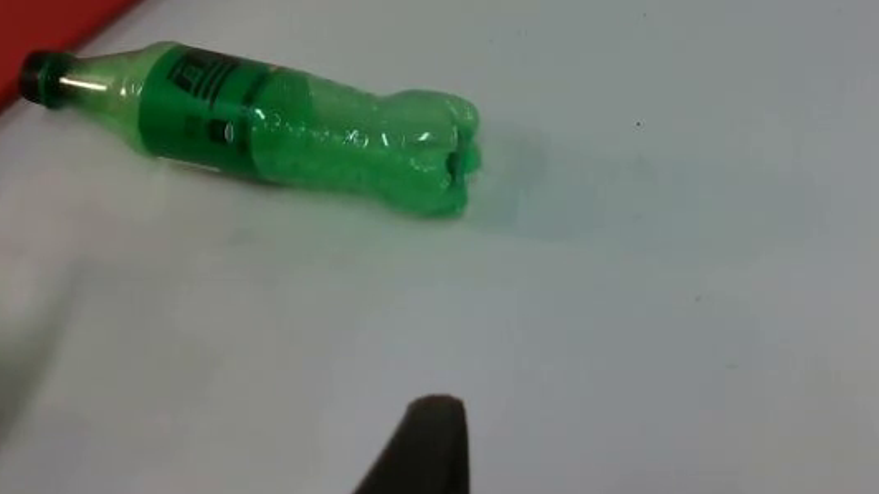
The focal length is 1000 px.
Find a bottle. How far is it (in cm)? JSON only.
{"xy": [189, 104], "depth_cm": 47.3}
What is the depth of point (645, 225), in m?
0.484
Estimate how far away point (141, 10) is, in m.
0.605
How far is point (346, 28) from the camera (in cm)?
58.7
